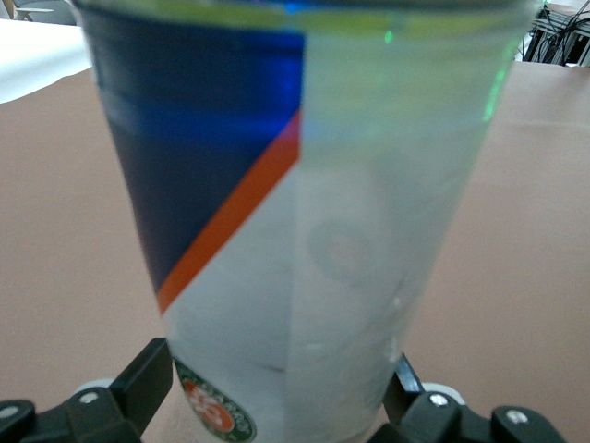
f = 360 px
- Tell me the distance from the viewpoint to pixel x=220, y=186. Reply in plain English.
- In camera coordinates, pixel x=220, y=186 has a depth of 7.9 cm.
- What is the depth value of pixel x=549, y=271? Reply in plain English.
- The scene depth at pixel x=549, y=271 is 31.2 cm.
- Which object, pixel x=229, y=47 or pixel x=127, y=264, has more distance to the camera? Reply in plain English.
- Of the pair pixel x=229, y=47 and pixel x=127, y=264, the one farther out is pixel x=127, y=264.
- Looking at this photo, what's the depth of pixel x=473, y=189? Reply in plain English.
- The camera is separated from pixel x=473, y=189 by 42.0 cm.
- From the camera, how far is pixel x=261, y=23? Reply in plain English.
- The depth of pixel x=261, y=23 is 7.0 cm.
